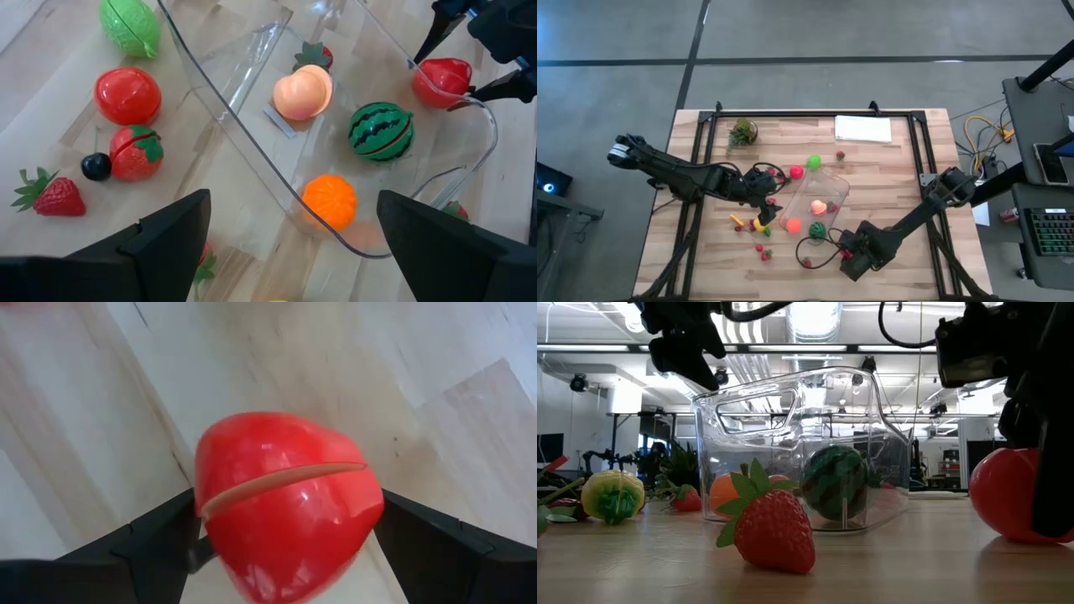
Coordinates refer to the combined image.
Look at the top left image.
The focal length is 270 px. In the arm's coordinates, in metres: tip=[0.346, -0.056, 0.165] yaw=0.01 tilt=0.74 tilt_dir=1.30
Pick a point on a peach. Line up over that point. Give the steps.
Peach: at (303, 92)
Spot straight below the gripper: (241, 232)
Gap right in the picture: about 0.048 m
Gap up in the picture: about 0.127 m
Picture right, in the arm's axes = (cos(yaw), sin(yaw)) = (cos(0.01), sin(0.01)) = (1.000, 0.010)
Picture up, in the arm's axes = (-sin(yaw), cos(yaw)) = (-0.010, 1.000)
Move = gap right * picture right + gap up * picture up = 0.048 * (1.000, 0.010) + 0.127 * (-0.010, 1.000) = (0.047, 0.127) m
Target = tip + move = (0.346, -0.056) + (0.047, 0.127) = (0.393, 0.071) m
Distance to move = sqrt(0.047^2 + 0.127^2) = 0.135 m
Lined up before the move (within 0.02 m)? 0.135 >= 0.02, so no
